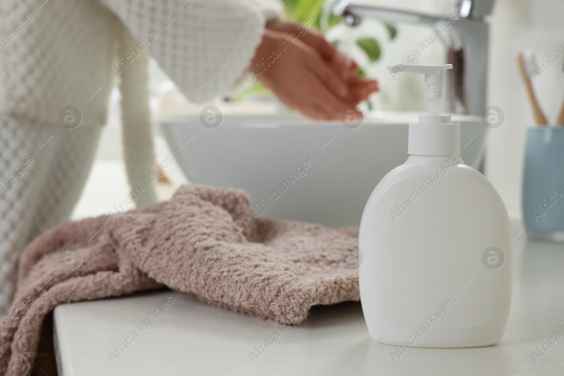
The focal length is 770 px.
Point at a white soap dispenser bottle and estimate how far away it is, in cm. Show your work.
Pixel: (435, 242)
Endpoints: (431, 66), (437, 346)
Apparent size = √((437 − 431)² + (346 − 66)²) = 280 px
Actual size ≈ 18.6 cm
Depth = focal length × actual size / apparent size = 770 × 18.6 / 280 = 51.2 cm
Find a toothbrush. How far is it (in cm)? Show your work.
Pixel: (526, 75)
Endpoints: (523, 51), (540, 125)
Apparent size = √((540 − 523)² + (125 − 51)²) = 76 px
Actual size ≈ 7.8 cm
Depth = focal length × actual size / apparent size = 770 × 7.8 / 76 = 79.0 cm
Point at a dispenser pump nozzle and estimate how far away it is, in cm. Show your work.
Pixel: (433, 122)
Endpoints: (423, 66), (438, 155)
Apparent size = √((438 − 423)² + (155 − 66)²) = 90 px
Actual size ≈ 6.0 cm
Depth = focal length × actual size / apparent size = 770 × 6.0 / 90 = 51.3 cm
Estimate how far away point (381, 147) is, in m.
0.70
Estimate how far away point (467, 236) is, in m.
0.51
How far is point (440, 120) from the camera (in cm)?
51.6
